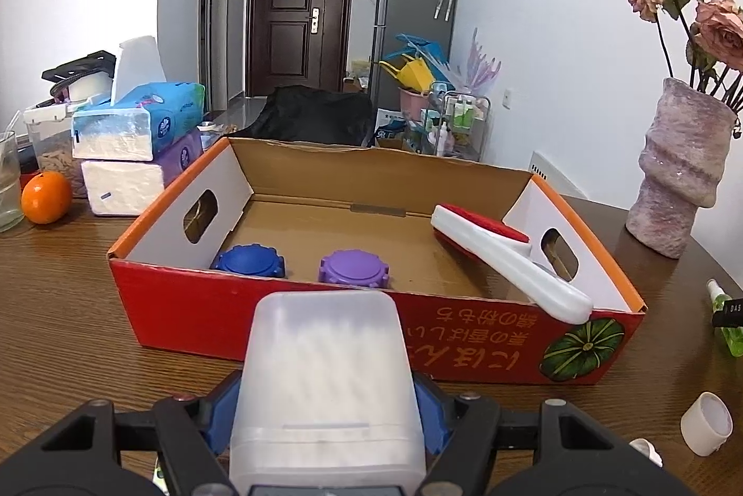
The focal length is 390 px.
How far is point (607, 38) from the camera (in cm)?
76.9
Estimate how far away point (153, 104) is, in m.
0.321
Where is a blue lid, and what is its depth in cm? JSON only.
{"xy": [250, 260], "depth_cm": 29.2}
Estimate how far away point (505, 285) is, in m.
0.320
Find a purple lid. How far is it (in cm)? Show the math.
Position in the image: (352, 268)
Edge pixels: (319, 265), (388, 270)
Size in the image = sqrt((388 - 319)**2 + (270 - 265)**2) = 69 px
Physical size ~ 5.1 cm
Distance = focal length * physical size / size in the image = 390 * 5.1 / 69 = 28.8 cm
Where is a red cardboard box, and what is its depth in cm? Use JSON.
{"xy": [454, 344], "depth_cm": 20.9}
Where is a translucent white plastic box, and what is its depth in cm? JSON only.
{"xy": [326, 379], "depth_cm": 10.8}
